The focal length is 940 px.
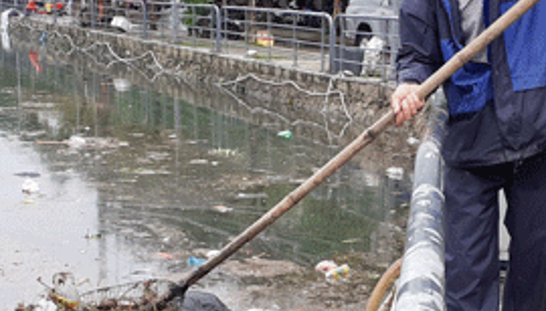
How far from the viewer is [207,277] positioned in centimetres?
536

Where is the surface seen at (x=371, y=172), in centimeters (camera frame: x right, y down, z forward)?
(91, 16, 865)

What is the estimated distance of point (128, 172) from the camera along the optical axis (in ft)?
28.5

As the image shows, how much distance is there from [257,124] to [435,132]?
9.82 metres

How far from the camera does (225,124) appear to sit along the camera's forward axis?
12.1 metres

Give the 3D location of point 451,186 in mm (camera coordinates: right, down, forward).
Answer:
(561, 99, 2921)

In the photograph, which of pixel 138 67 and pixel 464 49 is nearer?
pixel 464 49

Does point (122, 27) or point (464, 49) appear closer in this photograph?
point (464, 49)

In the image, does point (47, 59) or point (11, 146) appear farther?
point (47, 59)

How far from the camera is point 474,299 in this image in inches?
112

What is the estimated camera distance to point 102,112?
43.0 feet

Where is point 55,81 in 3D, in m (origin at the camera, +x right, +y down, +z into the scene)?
(-3.88, -1.33, 17.44)

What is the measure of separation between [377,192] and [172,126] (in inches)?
182

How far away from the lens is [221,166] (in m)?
9.00

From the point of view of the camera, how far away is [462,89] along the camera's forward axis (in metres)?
2.83

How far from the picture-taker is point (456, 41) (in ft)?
9.35

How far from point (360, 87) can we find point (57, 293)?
8.00m

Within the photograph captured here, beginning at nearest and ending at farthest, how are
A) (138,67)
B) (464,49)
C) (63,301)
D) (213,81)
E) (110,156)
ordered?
(464,49)
(63,301)
(110,156)
(213,81)
(138,67)

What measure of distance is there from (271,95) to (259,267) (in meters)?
9.30

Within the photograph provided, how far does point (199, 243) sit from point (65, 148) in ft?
14.2

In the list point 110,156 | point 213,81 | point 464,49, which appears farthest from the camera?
point 213,81

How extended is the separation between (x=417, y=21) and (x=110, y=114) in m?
10.3

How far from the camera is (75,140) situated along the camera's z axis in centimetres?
1043
